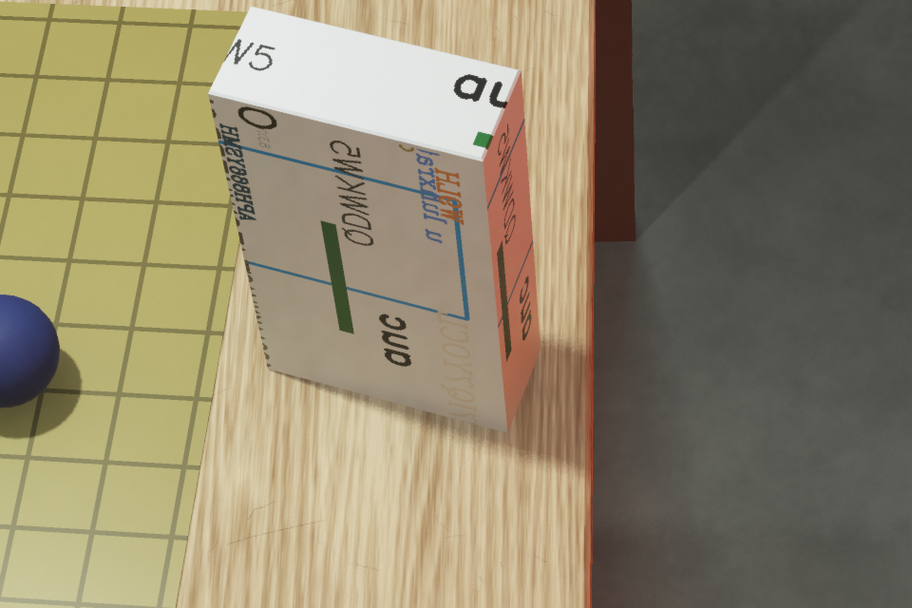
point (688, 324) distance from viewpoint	180.6 centimeters
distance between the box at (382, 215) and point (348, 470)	12.3 centimeters
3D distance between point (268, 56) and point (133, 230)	18.3 centimeters
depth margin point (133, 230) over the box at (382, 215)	14.7 centimeters
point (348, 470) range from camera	101.5 centimeters
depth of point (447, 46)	111.6 centimeters
